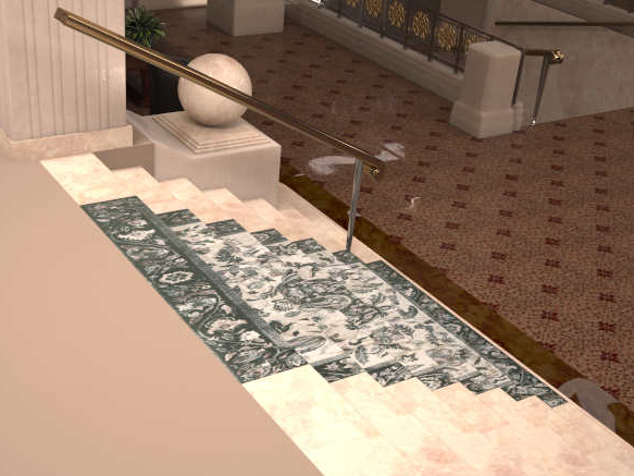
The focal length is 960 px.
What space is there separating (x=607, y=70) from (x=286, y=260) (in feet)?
31.1

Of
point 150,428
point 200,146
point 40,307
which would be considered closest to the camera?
point 150,428

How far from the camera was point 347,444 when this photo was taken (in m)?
3.60

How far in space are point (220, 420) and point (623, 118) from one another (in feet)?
25.6

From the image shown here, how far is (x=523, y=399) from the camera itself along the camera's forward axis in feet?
16.7

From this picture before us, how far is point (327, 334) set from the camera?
15.6 ft

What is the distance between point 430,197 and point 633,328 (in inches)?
86.7

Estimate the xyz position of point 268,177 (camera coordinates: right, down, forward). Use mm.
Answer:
(-339, -417, 6666)

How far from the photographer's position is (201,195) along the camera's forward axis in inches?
238

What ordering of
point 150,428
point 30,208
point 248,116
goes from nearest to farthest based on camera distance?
point 150,428, point 30,208, point 248,116

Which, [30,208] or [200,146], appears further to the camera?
[200,146]

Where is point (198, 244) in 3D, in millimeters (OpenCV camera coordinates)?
(-644, 37, 5206)

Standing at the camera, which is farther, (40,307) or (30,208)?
(30,208)

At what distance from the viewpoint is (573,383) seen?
579 centimetres

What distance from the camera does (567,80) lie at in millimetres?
14391

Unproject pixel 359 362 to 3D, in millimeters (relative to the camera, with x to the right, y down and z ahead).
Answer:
(203, 595, 4562)

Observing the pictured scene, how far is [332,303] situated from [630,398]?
6.39 ft

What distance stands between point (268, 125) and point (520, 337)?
3854 mm

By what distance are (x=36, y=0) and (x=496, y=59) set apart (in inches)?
195

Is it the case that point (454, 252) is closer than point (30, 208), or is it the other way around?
point (30, 208)

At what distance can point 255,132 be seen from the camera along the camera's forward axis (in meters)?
6.65

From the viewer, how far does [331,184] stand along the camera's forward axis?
8.10 m

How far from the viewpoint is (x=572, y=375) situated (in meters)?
5.88
